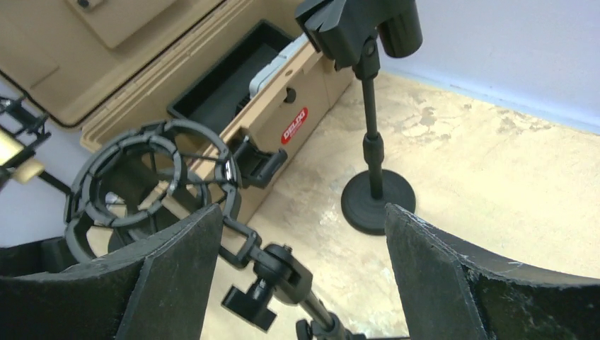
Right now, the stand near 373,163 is two hundred forty-six millimetres from the gripper tips.
